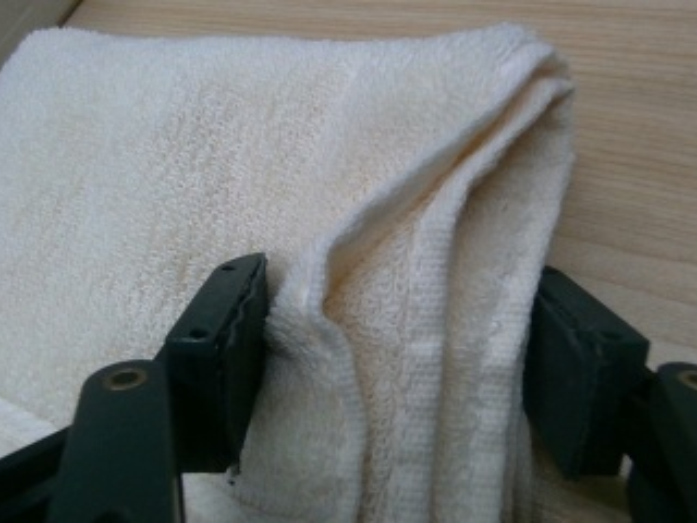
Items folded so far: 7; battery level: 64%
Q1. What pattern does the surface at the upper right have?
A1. Wood grain

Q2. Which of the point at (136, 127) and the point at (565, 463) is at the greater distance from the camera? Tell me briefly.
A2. Farther: the point at (136, 127)

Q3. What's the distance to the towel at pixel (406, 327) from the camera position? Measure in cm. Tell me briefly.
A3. I'd estimate 7.7 cm.

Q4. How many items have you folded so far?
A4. I have folded 7 items so far.

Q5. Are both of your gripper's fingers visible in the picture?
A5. Yes, both are visible.

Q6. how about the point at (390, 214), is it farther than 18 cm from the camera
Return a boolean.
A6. false

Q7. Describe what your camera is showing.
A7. A folded cream-colored terry towel lies on a light wood-patterned surface. Your two dark gripper fingers are on either side of its folded edges near the bottom of the view.

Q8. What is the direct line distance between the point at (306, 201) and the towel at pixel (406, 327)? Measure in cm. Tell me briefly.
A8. Somewhere around 3.3 cm.

